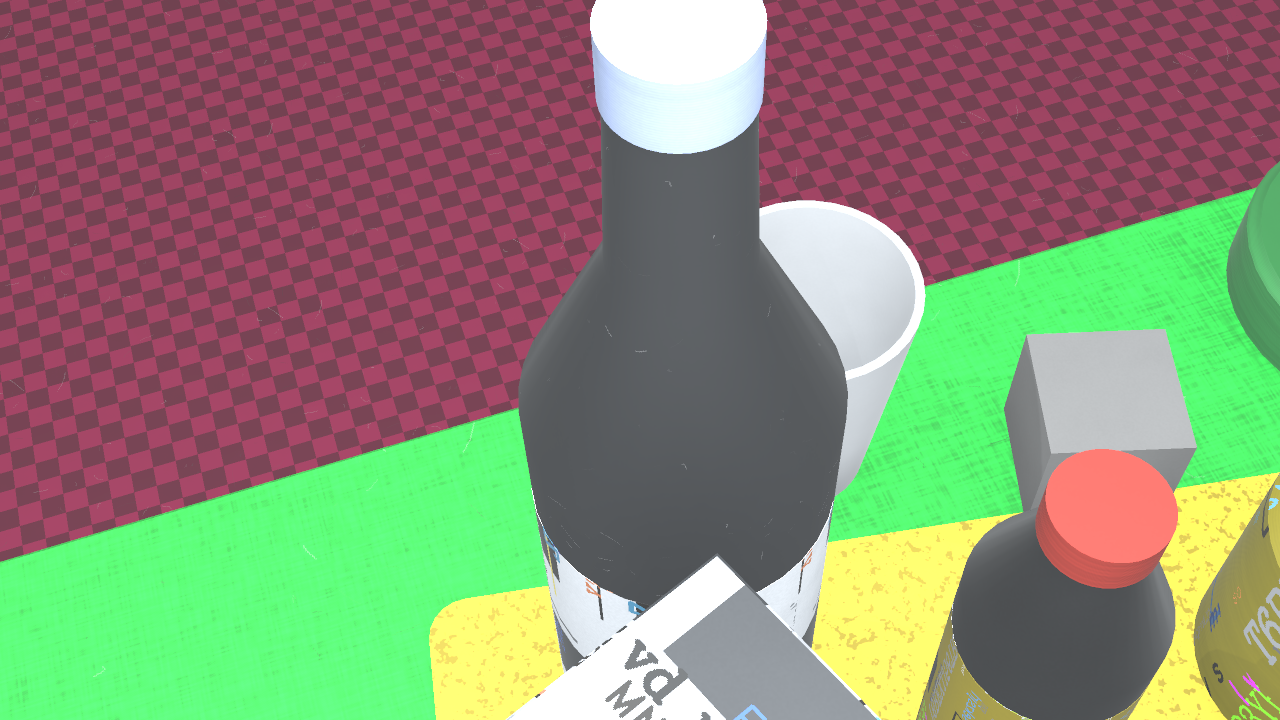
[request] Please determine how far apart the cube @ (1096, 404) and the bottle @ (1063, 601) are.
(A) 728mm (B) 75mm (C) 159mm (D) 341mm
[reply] C
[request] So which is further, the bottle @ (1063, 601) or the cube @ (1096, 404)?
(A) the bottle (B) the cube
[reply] B
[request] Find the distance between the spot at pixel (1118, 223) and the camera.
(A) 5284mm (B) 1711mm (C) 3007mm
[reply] B
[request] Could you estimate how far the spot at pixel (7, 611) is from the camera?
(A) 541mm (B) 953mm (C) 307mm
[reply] A
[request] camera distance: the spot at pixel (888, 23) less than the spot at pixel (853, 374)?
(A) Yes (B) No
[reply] B
